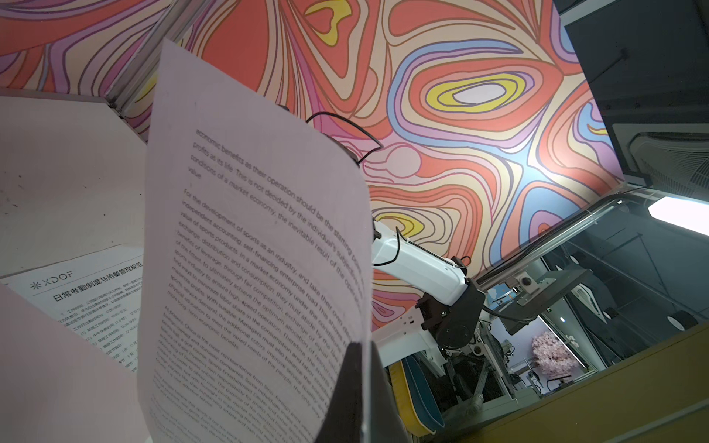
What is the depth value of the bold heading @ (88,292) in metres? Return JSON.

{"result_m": 0.364}

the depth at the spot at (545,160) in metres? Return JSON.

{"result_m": 0.652}

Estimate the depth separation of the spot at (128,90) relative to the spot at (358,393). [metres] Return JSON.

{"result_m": 0.561}

